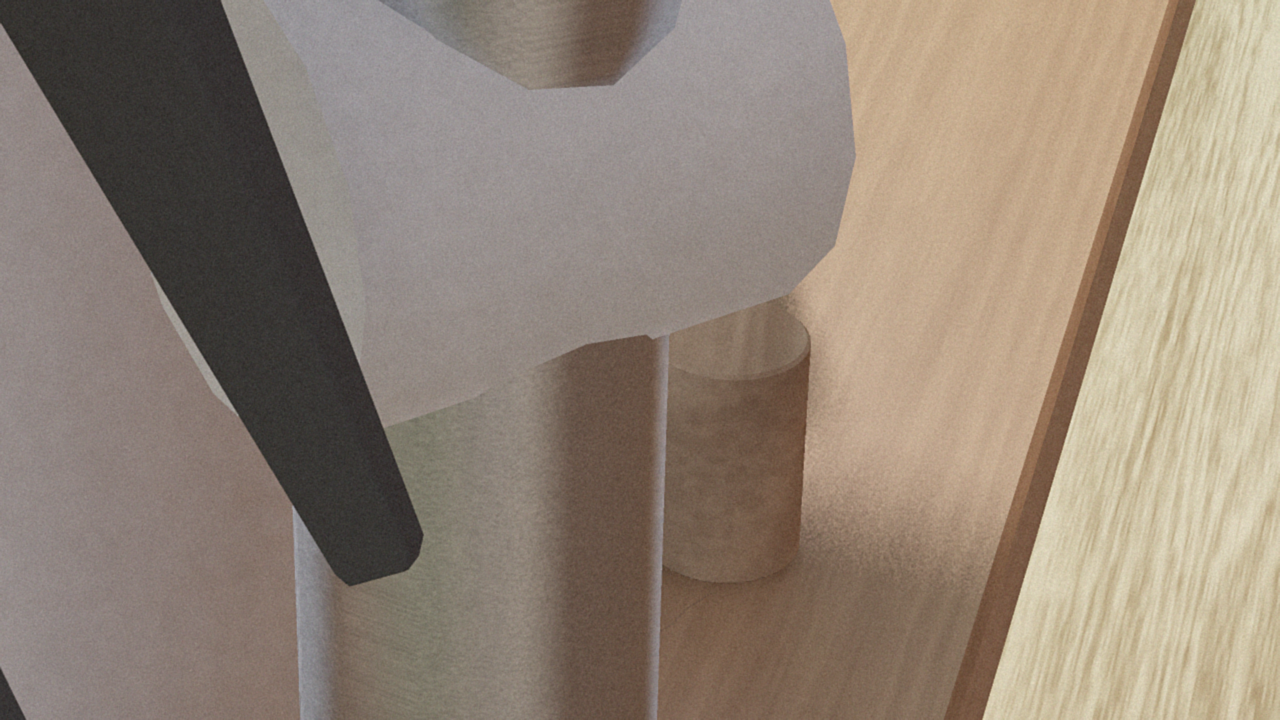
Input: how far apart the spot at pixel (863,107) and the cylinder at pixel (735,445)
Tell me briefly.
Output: It's about 19.4 cm.
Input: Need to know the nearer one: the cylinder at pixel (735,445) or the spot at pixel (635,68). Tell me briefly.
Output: Closer: the spot at pixel (635,68)
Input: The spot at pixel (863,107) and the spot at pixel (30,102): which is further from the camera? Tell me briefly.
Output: The spot at pixel (863,107) is further.
